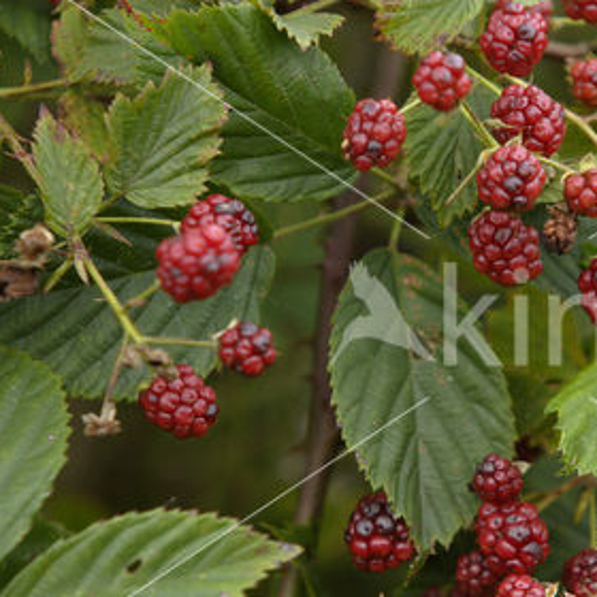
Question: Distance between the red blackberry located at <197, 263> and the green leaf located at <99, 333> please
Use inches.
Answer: 2 inches

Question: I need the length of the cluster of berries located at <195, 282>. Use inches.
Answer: 2 inches

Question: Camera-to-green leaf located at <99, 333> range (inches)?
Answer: 13 inches

